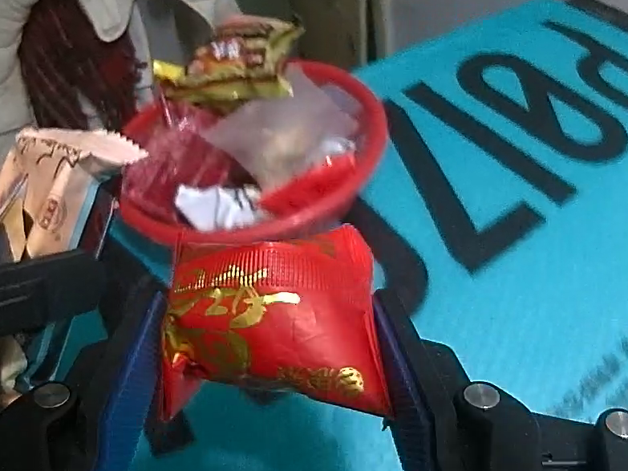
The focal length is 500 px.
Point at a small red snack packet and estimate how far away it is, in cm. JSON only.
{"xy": [266, 311], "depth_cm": 9.6}
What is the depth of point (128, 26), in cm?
71.0
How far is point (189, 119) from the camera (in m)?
0.290
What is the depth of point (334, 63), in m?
1.170
